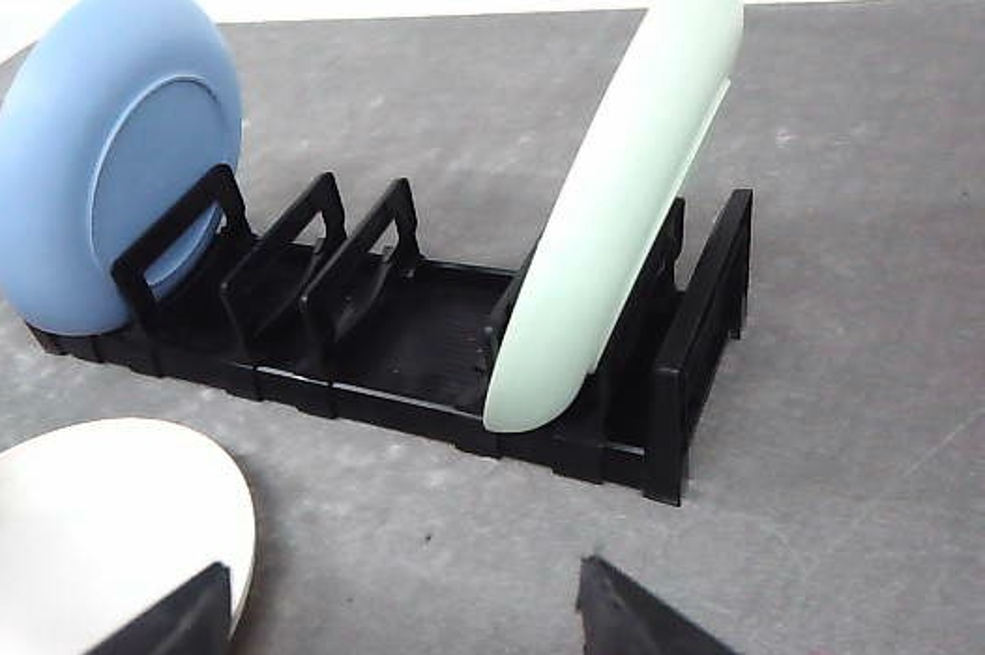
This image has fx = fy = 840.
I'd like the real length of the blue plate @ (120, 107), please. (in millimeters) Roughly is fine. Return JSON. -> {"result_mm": 175}
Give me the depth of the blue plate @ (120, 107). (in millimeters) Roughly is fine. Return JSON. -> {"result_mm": 402}
